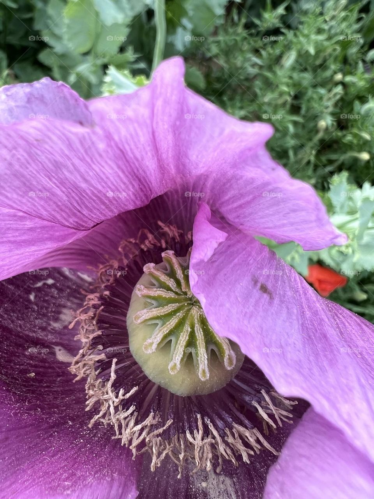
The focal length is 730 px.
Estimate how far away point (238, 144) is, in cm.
33.1
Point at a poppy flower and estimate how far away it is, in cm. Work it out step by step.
Location: (324, 279)
Edge pixels: (307, 272), (343, 286)
Apparent size = √((343 − 307)² + (286 − 272)²) = 39 px
Physical size ≈ 3.0 cm
Depth = focal length × physical size / apparent size = 730 × 3.0 / 39 = 56.2 cm
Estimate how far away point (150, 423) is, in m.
0.46
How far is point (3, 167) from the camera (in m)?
0.35
